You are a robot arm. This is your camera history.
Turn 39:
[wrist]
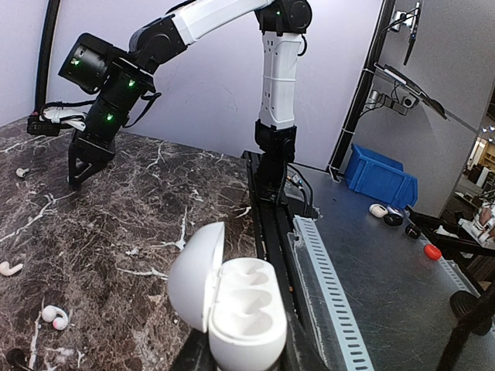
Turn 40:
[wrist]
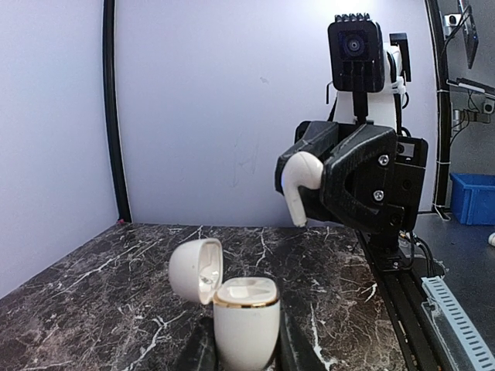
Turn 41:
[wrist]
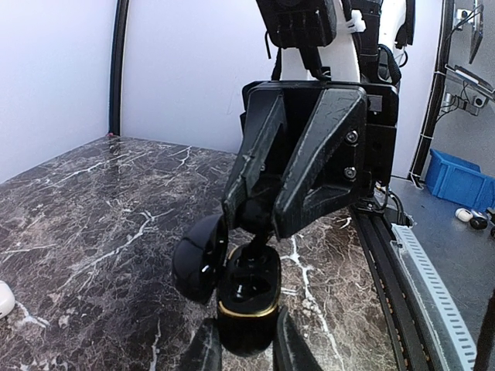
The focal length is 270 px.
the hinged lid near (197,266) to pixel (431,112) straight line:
84cm
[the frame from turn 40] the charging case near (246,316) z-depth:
7cm
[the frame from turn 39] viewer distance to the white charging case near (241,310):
8cm
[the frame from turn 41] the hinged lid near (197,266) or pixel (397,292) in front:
The hinged lid near (197,266)
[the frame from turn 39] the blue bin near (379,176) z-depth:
71cm
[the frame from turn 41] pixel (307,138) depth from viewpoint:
11cm
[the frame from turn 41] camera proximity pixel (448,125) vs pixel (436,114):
Pixel (436,114)
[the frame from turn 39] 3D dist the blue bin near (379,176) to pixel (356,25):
46cm
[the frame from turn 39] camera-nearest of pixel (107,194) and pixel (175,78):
Pixel (107,194)
